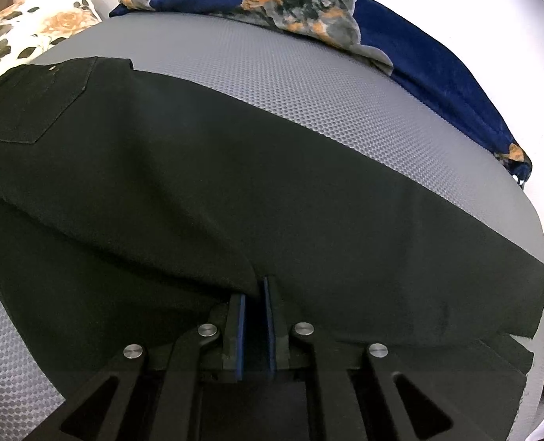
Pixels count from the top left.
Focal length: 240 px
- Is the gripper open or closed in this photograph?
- The gripper appears to be closed, with its fingertips brought together.
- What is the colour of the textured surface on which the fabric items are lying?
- The textured surface is grey.
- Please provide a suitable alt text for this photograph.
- A gripper's fingertips meet at a black garment spread on a grey textured surface, with patterned fabric lying beyond it.
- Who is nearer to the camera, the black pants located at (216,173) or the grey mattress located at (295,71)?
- the black pants
